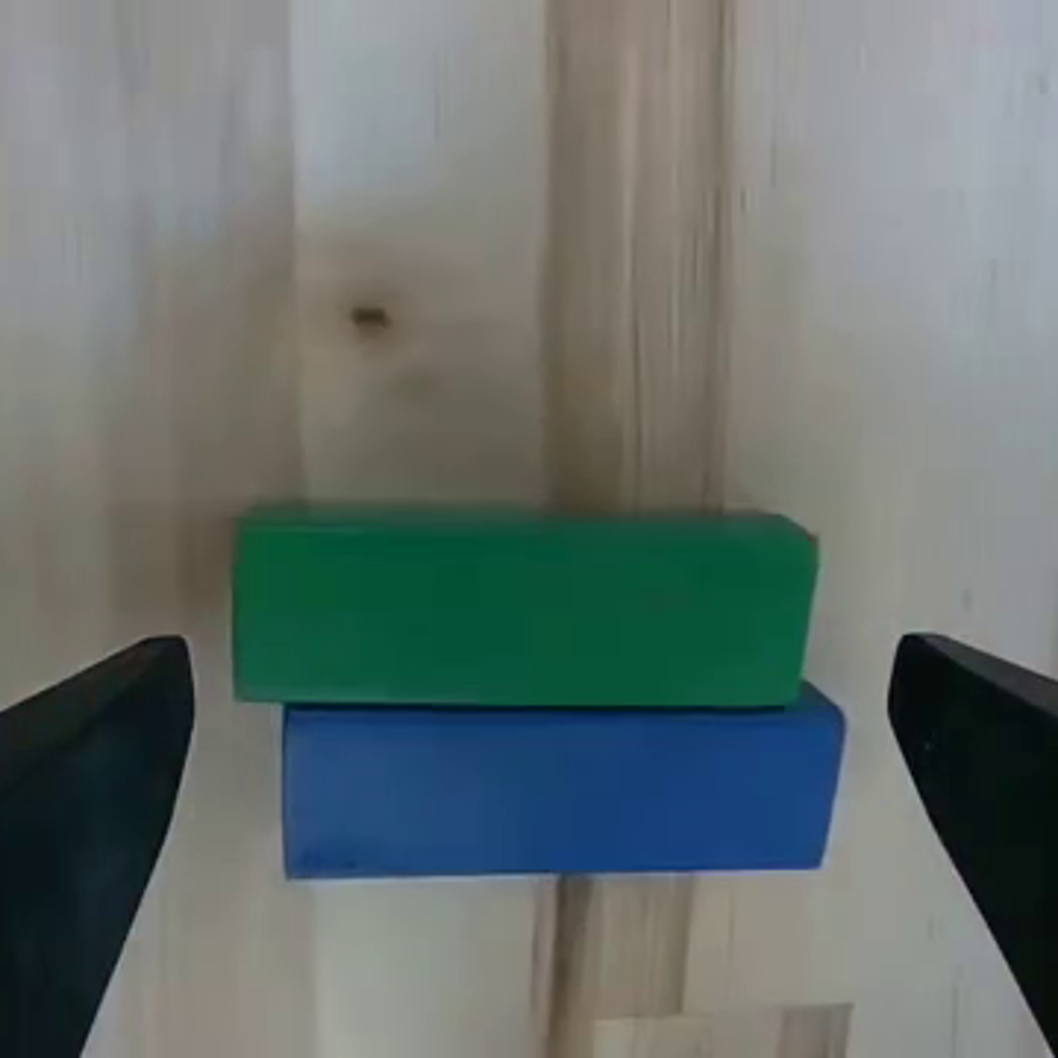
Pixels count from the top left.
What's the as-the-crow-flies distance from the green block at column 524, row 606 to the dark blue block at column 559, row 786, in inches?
Just about 1.0 inches.

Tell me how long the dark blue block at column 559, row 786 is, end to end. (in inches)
Roughly 2.9 inches at its longest.

